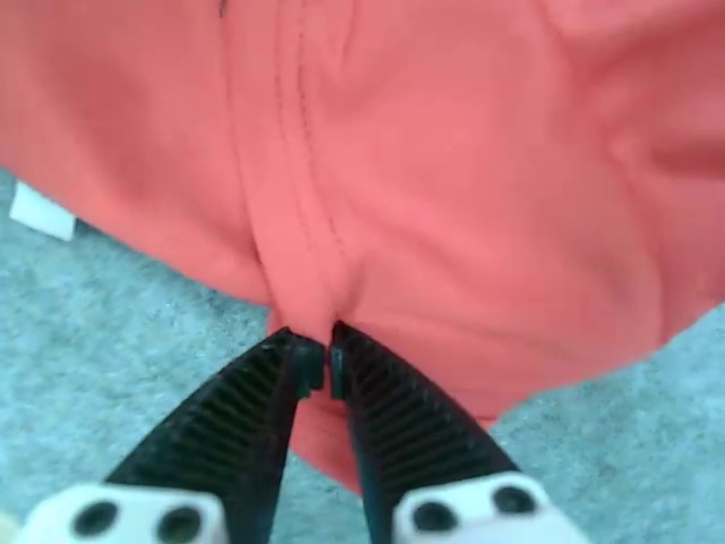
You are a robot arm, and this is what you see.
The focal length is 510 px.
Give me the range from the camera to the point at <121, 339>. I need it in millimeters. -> 142
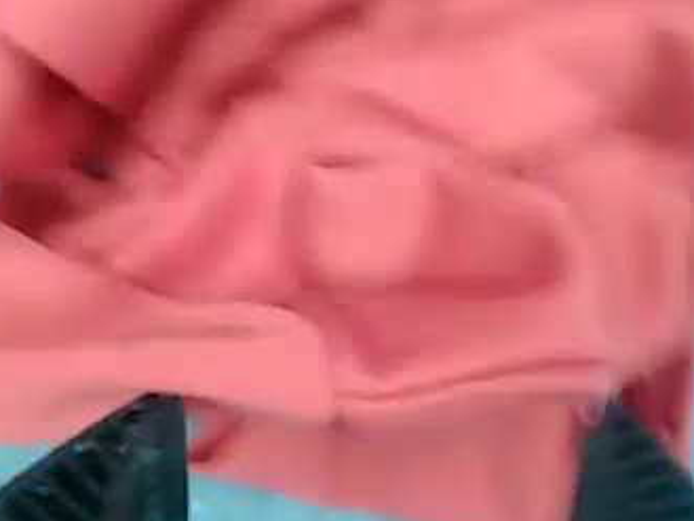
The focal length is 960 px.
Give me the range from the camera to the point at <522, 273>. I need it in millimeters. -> 144
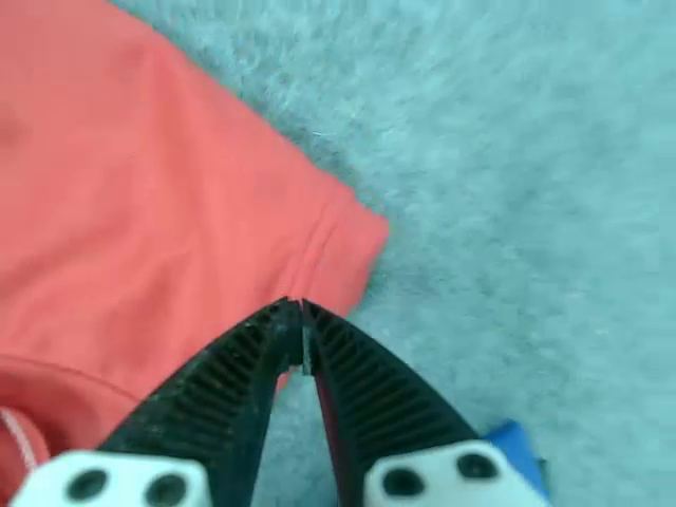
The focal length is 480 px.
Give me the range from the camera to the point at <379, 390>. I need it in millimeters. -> 97
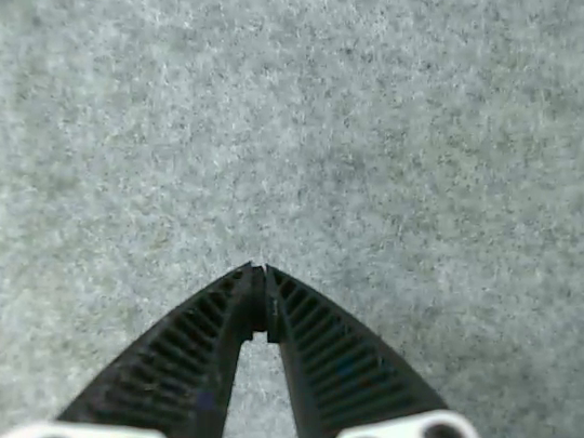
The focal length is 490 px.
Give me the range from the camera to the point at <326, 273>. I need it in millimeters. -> 157
